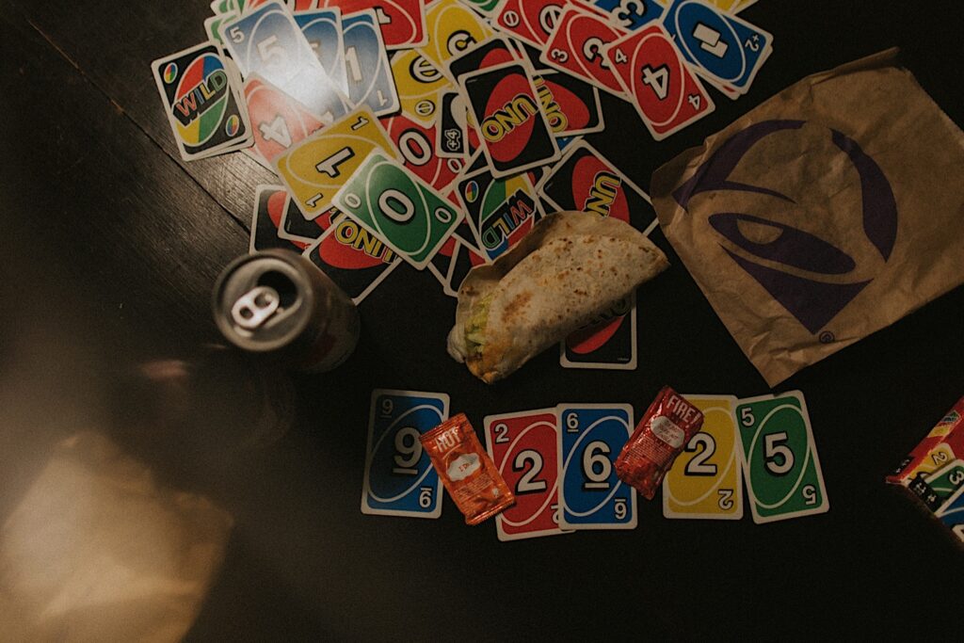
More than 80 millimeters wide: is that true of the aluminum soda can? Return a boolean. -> false
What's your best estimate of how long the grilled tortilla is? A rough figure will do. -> 157 millimeters
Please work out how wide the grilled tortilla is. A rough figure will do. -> 71 millimeters
